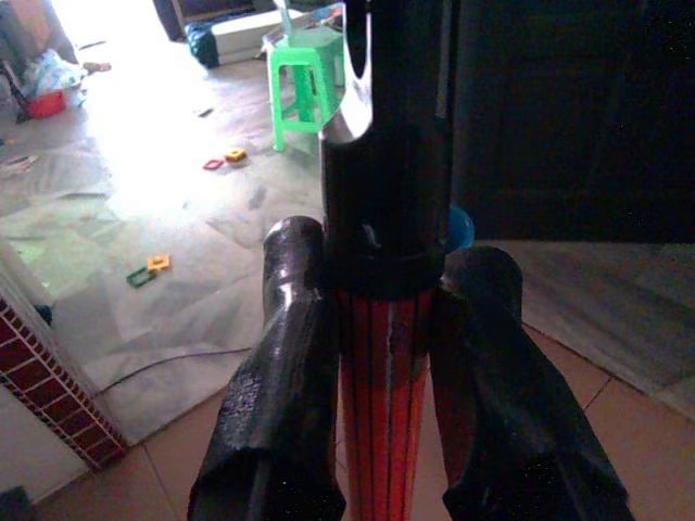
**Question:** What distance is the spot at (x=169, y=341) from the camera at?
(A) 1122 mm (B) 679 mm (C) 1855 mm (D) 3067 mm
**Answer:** A

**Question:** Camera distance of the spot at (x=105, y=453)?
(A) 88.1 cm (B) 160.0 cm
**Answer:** A

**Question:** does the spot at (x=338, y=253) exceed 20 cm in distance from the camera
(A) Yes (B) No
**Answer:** B

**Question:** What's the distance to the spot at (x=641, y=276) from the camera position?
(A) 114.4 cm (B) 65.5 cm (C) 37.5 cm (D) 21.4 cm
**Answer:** A

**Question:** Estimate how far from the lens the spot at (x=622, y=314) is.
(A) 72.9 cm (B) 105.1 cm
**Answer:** B

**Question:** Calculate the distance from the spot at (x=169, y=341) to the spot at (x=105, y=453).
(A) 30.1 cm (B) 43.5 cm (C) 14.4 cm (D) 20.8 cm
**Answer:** A

